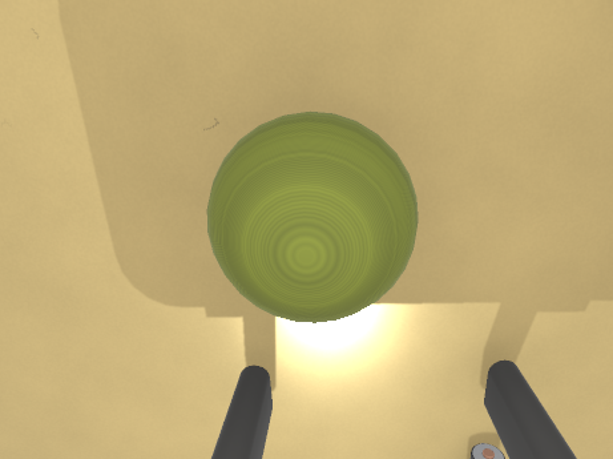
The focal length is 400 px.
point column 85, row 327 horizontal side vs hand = Left.
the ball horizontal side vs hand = Left.
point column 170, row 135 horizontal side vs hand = Left.
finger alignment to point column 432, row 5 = Right 0.9 centimeters, then up 10.0 centimeters.
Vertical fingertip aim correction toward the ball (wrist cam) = Up.
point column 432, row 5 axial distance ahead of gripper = 0.7 centimeters.
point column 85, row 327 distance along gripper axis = 0.5 centimeters.
